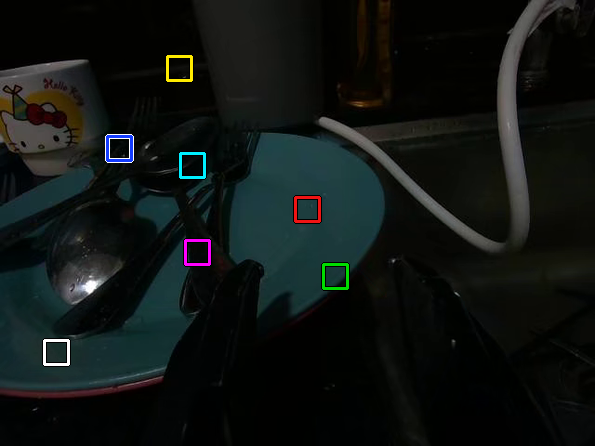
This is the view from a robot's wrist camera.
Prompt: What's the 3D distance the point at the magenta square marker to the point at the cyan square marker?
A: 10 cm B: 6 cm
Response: A

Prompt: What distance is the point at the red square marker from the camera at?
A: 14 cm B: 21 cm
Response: B

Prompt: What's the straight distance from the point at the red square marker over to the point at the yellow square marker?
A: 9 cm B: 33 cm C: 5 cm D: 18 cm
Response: B

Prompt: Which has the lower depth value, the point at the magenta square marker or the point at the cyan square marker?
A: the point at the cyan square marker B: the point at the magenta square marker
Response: B

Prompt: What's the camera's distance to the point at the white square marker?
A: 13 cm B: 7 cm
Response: A

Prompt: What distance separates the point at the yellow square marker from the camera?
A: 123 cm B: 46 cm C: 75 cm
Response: B

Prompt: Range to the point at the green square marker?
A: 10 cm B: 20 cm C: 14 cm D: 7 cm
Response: C

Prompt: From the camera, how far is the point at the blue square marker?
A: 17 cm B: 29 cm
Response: B

